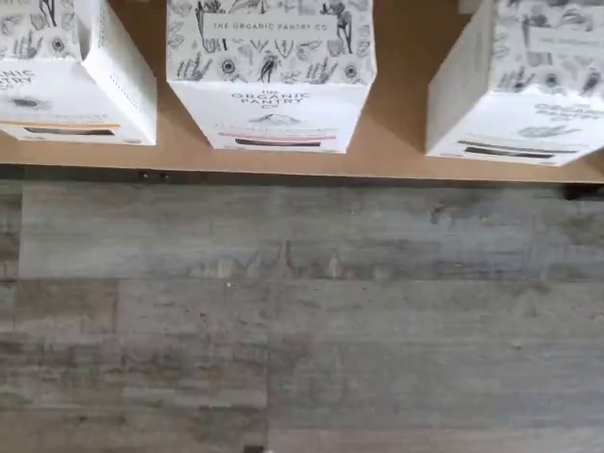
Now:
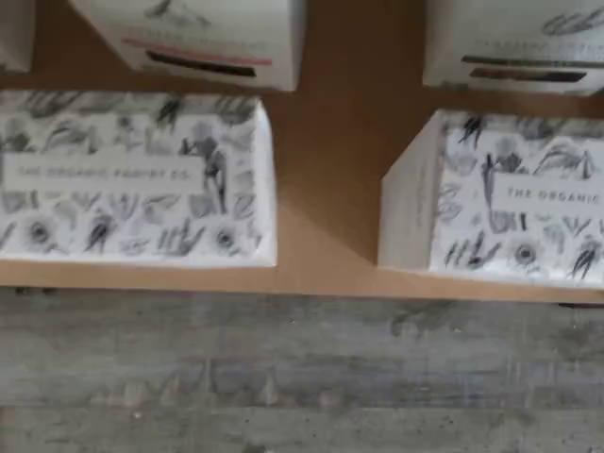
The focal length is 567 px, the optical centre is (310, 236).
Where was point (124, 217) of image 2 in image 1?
[284, 56]
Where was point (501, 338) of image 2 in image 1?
[520, 225]
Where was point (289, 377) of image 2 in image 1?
[349, 256]
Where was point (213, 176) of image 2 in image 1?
[343, 28]
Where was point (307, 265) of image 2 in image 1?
[370, 154]
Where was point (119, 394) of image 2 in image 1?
[213, 268]
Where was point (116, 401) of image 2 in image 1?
[211, 273]
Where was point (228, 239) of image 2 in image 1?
[353, 71]
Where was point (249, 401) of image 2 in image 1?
[318, 274]
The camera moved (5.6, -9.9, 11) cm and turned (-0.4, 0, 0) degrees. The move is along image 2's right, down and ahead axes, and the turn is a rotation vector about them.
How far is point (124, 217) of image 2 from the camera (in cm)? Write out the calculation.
Same point in image 1: (284, 56)
Lens distortion: small
Corrected for the turn = (284, 56) rotated by (0.4, 0, 0) degrees = (284, 52)
Shift in y = 52 - 217 = -165 px
Pixels from centre = 52 - 236 = -184 px
Depth = (focal length * move down - pixels from centre * move ahead) / shift = (567 * (-9.9) - (-184) * 11) / (-165) = (-5613.3 - (-2024)) / (-165) = -3589.3 / (-165) = 21.8 cm
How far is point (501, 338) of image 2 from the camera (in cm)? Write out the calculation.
Same point in image 1: (520, 225)
Lens distortion: small
Corrected for the turn = (520, 225) rotated by (0.4, 0, 0) degrees = (520, 221)
Shift in y = 221 - 338 = -117 px
Pixels from centre = 221 - 236 = -15 px
Depth = (focal length * move down - pixels from centre * move ahead) / shift = (567 * (-9.9) - (-15) * 11) / (-117) = (-5613.3 - (-165)) / (-117) = -5448.3 / (-117) = 46.6 cm
